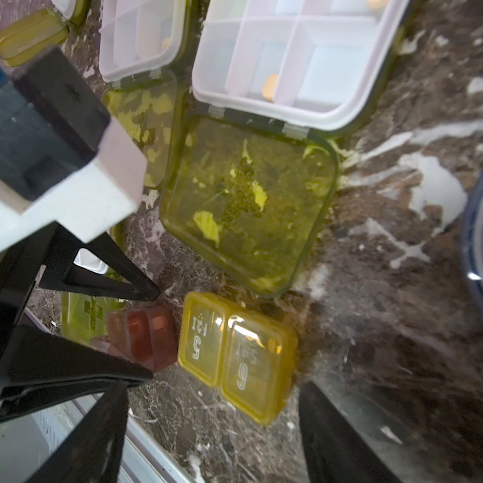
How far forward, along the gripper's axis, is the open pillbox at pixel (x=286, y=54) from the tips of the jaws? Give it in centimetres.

6.6 centimetres

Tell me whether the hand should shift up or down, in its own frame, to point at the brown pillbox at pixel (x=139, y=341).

down

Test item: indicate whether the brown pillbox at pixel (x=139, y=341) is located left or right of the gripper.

left

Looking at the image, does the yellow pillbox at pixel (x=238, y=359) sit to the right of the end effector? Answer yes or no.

yes

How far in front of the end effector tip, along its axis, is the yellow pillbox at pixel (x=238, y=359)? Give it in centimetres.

2.5 centimetres

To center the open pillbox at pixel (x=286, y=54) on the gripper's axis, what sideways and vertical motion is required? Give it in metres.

0.030 metres to the right / 0.102 metres up

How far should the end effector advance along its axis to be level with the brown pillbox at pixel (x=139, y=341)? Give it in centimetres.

6.7 centimetres

